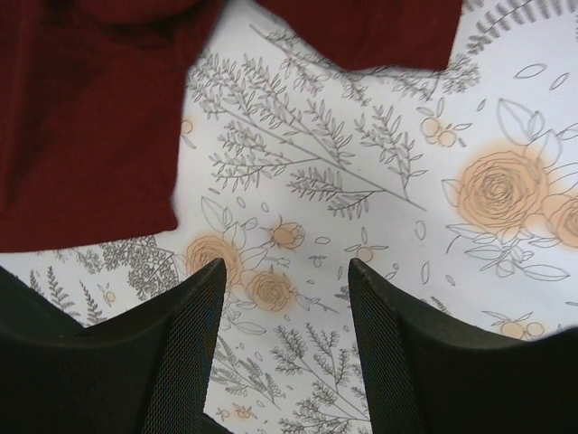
Pixel (x=286, y=322) has a depth from the camera of two hundred twenty-six millimetres.
Of pixel (x=213, y=396) and pixel (x=420, y=381), the one sitting further away is pixel (x=213, y=396).
Pixel (x=260, y=181) sits two hundred eleven millimetres from the camera.
The depth of pixel (x=133, y=240) is two hundred forty-four millimetres.
From pixel (x=286, y=322) to pixel (x=213, y=396) it is eighty-six millimetres.
From the viewpoint of this photo, pixel (x=108, y=85) is two hundred twenty millimetres away.
